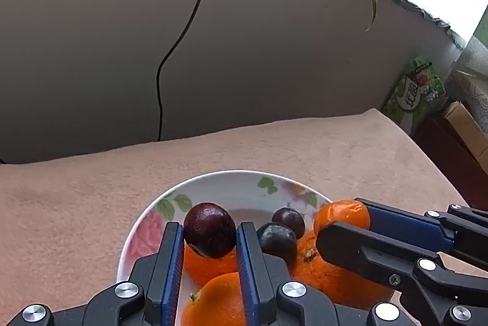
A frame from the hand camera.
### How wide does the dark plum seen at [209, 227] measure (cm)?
2.1 centimeters

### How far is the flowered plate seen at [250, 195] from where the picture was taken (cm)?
22.0 centimeters

